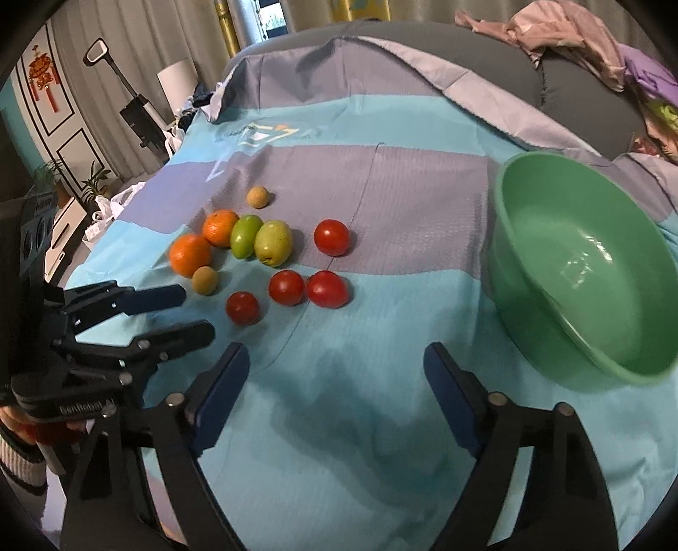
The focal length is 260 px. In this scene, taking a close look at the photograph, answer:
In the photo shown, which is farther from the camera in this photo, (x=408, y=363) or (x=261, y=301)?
(x=261, y=301)

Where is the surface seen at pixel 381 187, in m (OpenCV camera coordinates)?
(0.042, -0.093, 0.256)

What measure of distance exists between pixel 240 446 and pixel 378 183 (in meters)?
0.264

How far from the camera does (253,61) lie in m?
0.428

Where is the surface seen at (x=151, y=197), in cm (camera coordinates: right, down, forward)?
(-35.3, -14.9, 37.7)

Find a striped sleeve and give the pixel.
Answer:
[16,457]

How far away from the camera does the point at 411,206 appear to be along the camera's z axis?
0.748 ft

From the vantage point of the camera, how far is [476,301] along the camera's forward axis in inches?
5.97

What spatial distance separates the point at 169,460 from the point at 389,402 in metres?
0.114

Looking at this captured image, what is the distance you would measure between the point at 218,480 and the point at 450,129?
0.503 meters

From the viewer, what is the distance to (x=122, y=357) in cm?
9.1

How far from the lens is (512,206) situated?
185mm

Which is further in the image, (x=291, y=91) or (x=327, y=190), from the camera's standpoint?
(x=291, y=91)

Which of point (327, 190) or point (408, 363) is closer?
point (408, 363)

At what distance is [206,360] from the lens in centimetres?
17.8

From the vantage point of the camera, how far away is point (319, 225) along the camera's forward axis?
21.4cm

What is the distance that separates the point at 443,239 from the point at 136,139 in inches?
85.65

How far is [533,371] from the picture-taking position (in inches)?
5.38

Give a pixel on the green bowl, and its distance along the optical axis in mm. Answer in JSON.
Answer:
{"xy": [551, 339], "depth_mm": 99}
